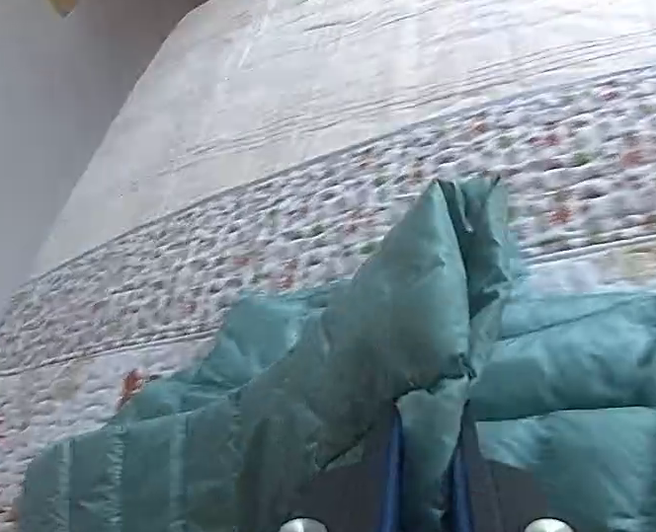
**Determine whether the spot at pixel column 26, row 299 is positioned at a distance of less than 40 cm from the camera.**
No.

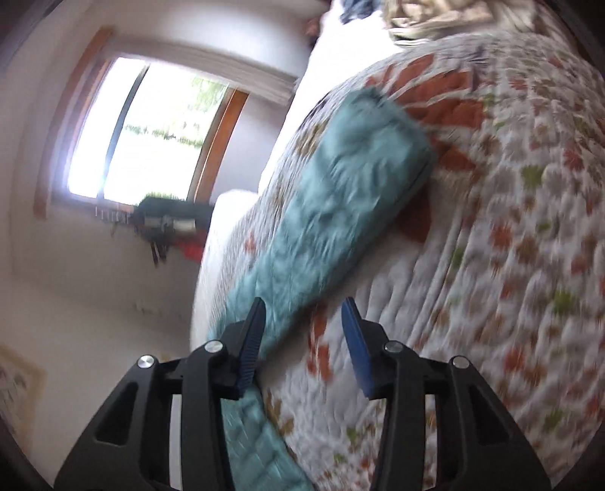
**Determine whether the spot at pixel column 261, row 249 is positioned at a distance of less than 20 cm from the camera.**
No.

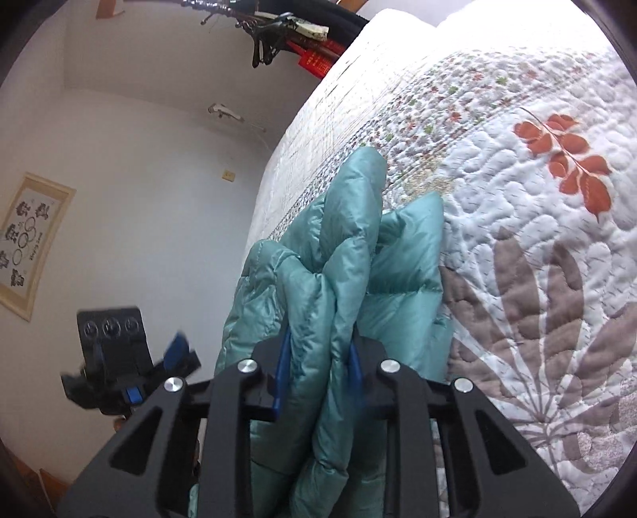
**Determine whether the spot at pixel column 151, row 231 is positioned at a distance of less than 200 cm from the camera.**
Yes.

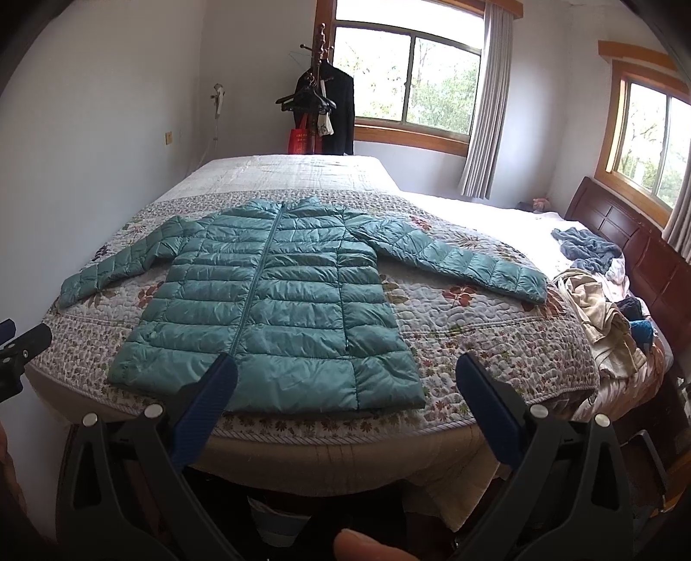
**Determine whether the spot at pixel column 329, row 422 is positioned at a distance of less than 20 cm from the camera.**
No.

